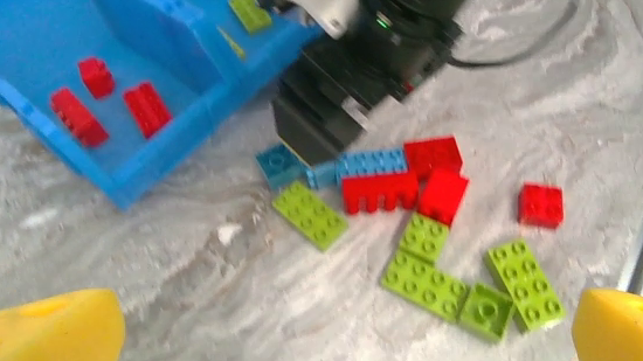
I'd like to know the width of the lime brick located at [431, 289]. 0.032 meters.
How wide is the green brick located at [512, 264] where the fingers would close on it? 0.031 meters.
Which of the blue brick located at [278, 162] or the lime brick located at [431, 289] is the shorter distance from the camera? The lime brick.
